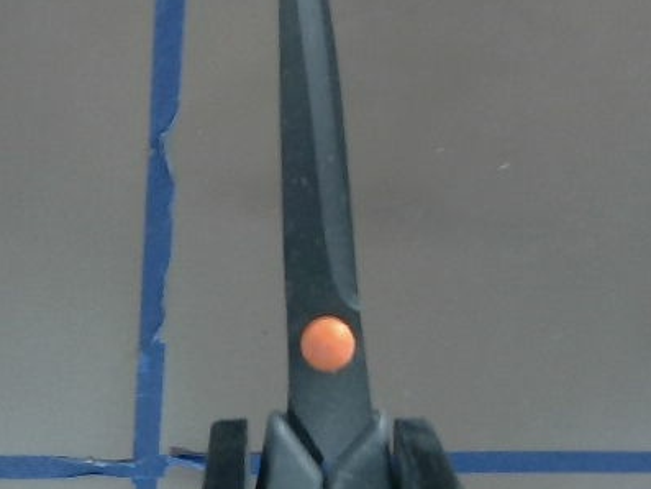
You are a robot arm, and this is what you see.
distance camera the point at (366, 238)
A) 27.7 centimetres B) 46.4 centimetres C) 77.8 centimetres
A

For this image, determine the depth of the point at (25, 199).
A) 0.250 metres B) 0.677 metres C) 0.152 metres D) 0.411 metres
A

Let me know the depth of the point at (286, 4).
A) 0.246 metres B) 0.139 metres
B

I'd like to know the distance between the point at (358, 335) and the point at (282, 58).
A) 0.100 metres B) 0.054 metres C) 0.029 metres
B

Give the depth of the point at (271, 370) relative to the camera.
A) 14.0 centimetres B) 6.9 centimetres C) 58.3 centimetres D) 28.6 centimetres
D

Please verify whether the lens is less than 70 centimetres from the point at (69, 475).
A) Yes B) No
A

